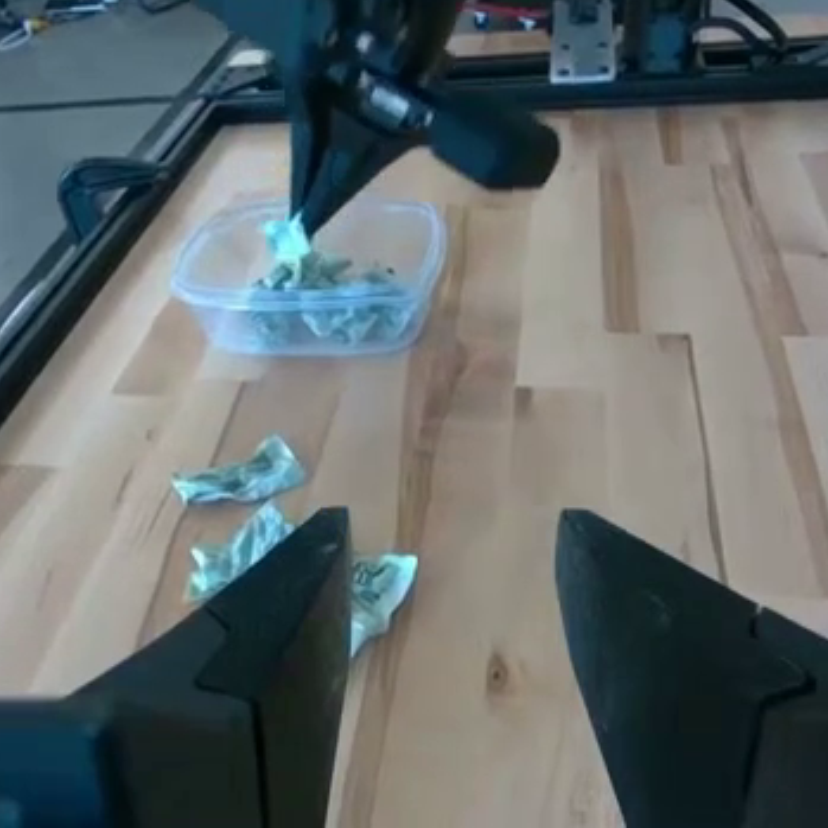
- Which way should the end effector shift to line up with the squarish container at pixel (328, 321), left or right?
A: right B: left
- B: left
- From the fingertips, how far forward (along the gripper axis) is the squarish container?
A: 51.1 centimetres B: 30.2 centimetres C: 17.9 centimetres
- B: 30.2 centimetres
